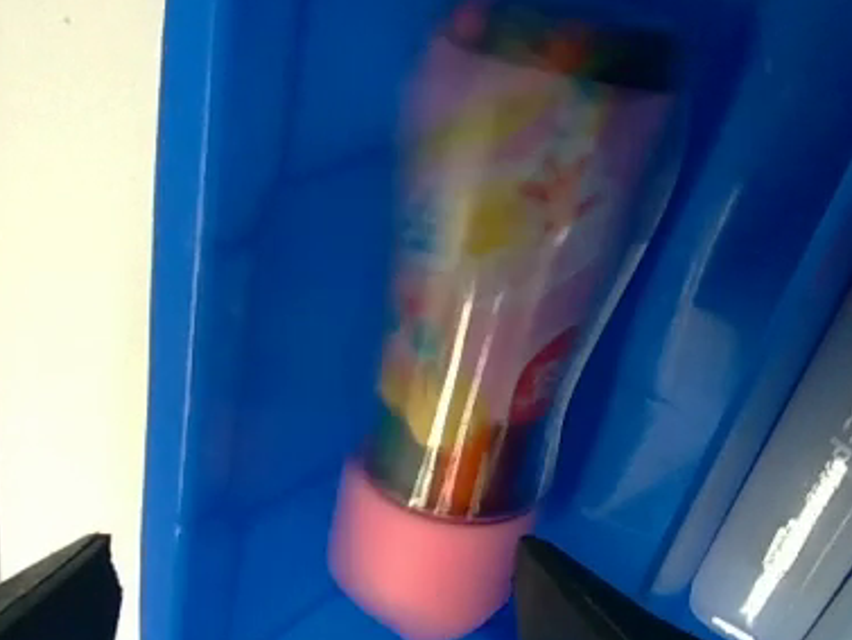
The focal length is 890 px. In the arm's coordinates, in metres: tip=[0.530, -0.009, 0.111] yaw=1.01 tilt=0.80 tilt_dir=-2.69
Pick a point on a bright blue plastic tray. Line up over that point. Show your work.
Bright blue plastic tray: at (828, 23)
Going straight down, the gripper lands at: (450, 475)
Gap right in the picture ≈ 0.040 m
Gap up in the picture ≈ 0.081 m
Picture right, in the arm's axes = (cos(yaw), sin(yaw)) = (cos(1.01), sin(1.01)) = (0.532, 0.847)
Picture up, in the arm's axes = (-sin(yaw), cos(yaw)) = (-0.847, 0.532)
Move = gap right * picture right + gap up * picture up = 0.040 * (0.532, 0.847) + 0.081 * (-0.847, 0.532) = (-0.047, 0.077) m
Goal = tip + move = (0.530, -0.009) + (-0.047, 0.077) = (0.483, 0.068) m
Distance to move = sqrt((-0.047)^2 + 0.077^2) = 0.090 m
Lined up before the move (within 0.02 m)? 0.090 >= 0.02, so no
